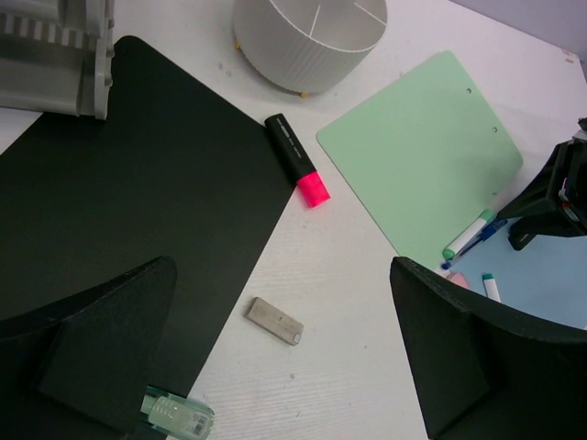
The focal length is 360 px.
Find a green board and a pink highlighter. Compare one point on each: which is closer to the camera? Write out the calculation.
Green board: pixel (425, 151), depth ≈ 47.5 cm
Pink highlighter: pixel (303, 171), depth ≈ 36.7 cm
Comparison: 36.7 < 47.5
Closer to the camera: pink highlighter
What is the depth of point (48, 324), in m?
0.08
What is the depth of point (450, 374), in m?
0.09
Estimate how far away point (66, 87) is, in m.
0.28
